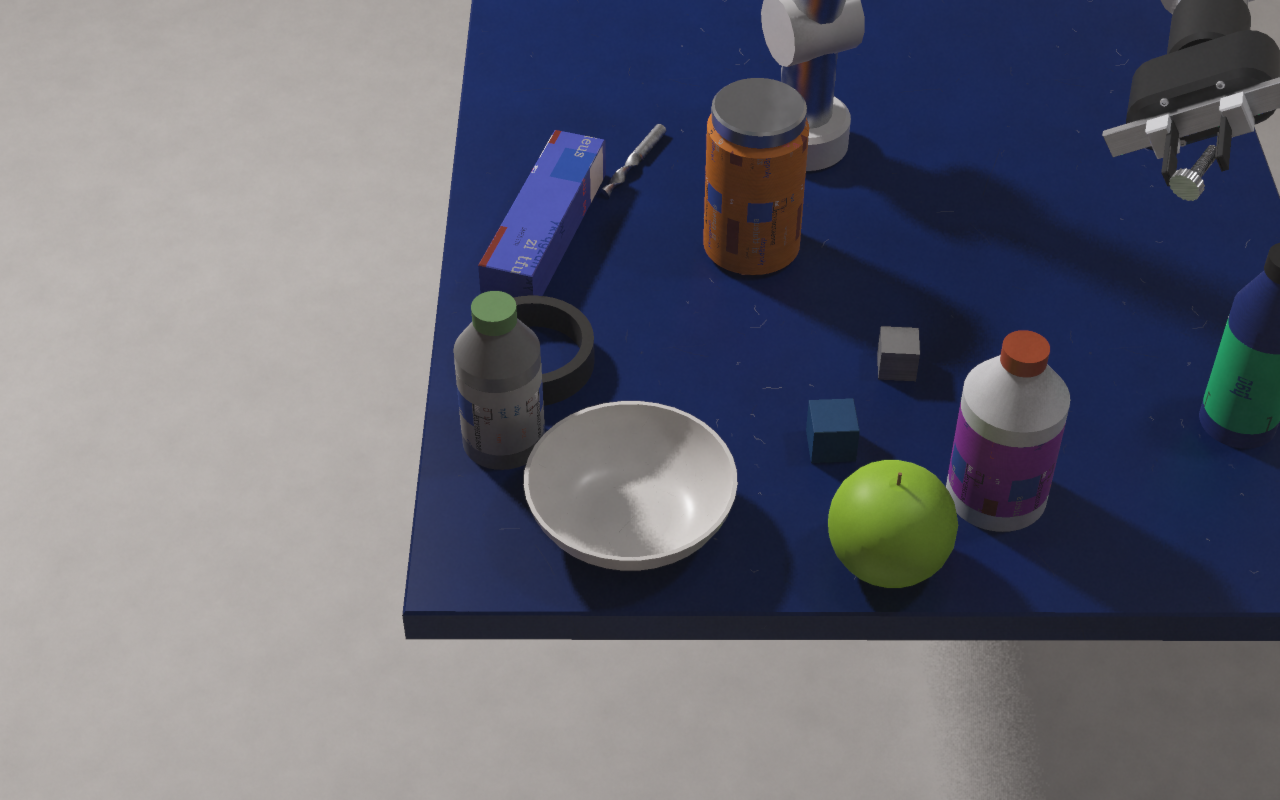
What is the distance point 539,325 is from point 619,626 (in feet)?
0.92

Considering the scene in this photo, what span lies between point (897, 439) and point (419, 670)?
1114 mm

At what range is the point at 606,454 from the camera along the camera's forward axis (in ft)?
4.30

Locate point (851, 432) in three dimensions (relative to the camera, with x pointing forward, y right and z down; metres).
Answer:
(1.302, 0.146, 0.022)

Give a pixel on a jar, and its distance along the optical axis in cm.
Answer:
(755, 176), 138.2 cm

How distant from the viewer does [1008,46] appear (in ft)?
5.48

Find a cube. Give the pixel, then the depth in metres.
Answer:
(832,430), 1.302 metres

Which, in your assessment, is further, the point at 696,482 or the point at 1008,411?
the point at 696,482

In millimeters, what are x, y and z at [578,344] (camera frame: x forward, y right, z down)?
(1403, -46, -41)

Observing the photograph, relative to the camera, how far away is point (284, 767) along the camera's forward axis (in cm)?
221.4

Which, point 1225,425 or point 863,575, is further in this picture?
point 1225,425

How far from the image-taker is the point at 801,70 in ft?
4.89

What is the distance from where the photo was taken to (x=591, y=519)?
1.28 m

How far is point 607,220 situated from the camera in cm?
150.6

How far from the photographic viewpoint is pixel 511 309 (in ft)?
4.08

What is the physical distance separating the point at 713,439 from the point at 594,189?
1.049ft

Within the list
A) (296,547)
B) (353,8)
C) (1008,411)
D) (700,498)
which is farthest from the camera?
(353,8)

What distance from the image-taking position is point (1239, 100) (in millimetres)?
1095

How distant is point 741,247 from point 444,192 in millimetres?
1575
